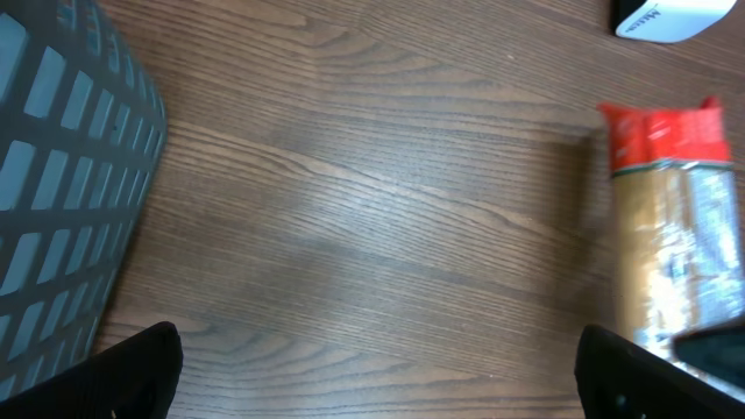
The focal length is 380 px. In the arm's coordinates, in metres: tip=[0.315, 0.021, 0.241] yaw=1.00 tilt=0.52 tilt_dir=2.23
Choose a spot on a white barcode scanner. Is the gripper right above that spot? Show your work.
White barcode scanner: at (658, 21)
Spot straight below the gripper: (320, 256)
Gap right in the picture ≈ 0.322 m
Gap up in the picture ≈ 0.231 m
Picture right, in the arm's axes = (cos(yaw), sin(yaw)) = (cos(1.00), sin(1.00)) = (0.540, 0.841)
Picture up, in the arm's axes = (-sin(yaw), cos(yaw)) = (-0.841, 0.540)
Move = gap right × picture right + gap up × picture up = 0.322 × (0.540, 0.841) + 0.231 × (-0.841, 0.540) = (-0.020, 0.396) m
Goal = tip + move = (0.315, 0.021) + (-0.020, 0.396) = (0.295, 0.417) m
Length of the move = √((-0.020)² + 0.396²) = 0.397 m
Lined up (within 0.02 m)? 0.397 ≥ 0.02, so no
